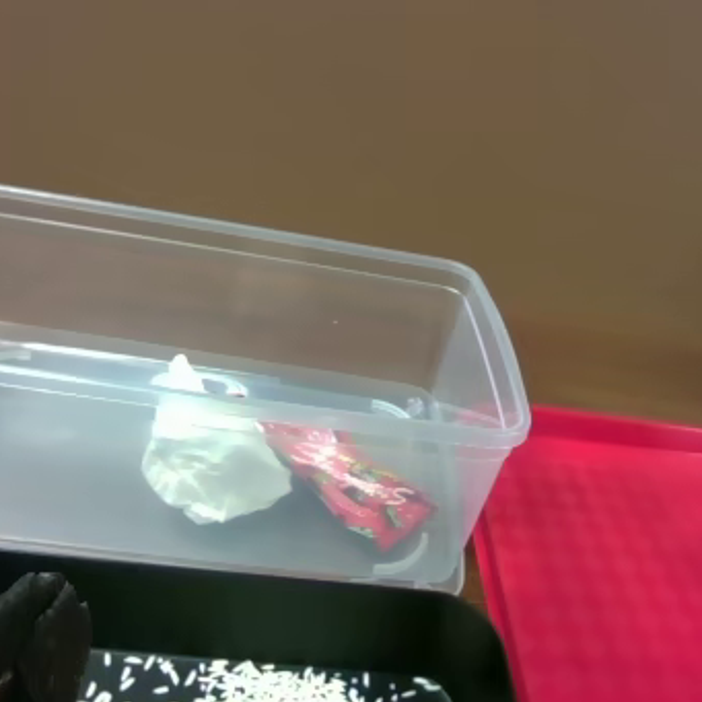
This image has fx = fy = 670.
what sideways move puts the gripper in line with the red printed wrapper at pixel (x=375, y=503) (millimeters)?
13 to the left

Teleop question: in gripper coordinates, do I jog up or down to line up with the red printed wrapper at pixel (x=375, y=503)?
down

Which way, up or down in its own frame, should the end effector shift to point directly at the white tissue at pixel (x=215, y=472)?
down

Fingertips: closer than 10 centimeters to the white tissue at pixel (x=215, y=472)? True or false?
False.

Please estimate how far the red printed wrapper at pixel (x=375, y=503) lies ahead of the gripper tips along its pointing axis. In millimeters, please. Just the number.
157

